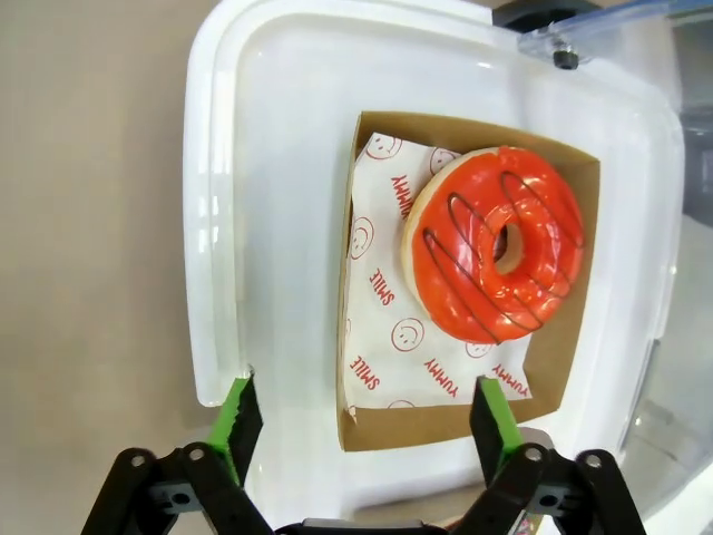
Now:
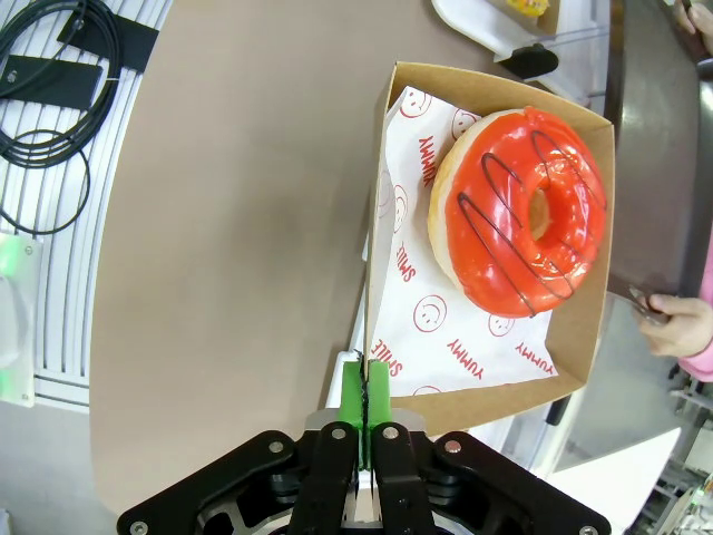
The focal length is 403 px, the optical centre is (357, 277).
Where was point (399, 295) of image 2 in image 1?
moved
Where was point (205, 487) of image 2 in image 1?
on the gripper
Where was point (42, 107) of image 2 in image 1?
out of view
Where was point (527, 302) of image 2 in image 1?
moved
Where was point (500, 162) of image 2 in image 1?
moved
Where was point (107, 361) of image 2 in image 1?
out of view
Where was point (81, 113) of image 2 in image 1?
out of view
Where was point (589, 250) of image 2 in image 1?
moved
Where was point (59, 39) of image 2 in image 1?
out of view
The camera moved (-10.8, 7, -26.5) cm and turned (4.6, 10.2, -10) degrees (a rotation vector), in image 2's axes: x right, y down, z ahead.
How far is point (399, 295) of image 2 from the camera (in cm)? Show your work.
Match in image 1: it moved, so can't triangulate
Depth ≈ 17.1 cm
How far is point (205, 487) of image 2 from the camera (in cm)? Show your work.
Match in image 1: it moves with the camera, so can't triangulate
Depth ≈ 7.9 cm
